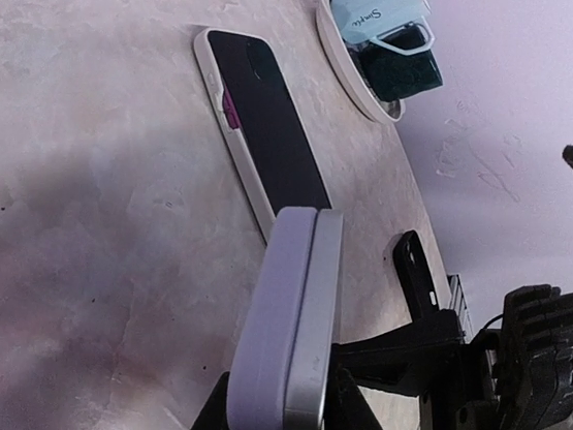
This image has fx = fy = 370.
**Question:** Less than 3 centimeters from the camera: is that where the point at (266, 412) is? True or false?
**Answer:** false

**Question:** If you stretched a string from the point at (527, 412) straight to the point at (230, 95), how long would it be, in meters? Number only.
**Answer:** 0.20

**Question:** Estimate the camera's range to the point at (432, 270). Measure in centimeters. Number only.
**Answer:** 49

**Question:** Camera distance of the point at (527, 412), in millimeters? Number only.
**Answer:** 77

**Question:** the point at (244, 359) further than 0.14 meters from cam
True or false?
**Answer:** false

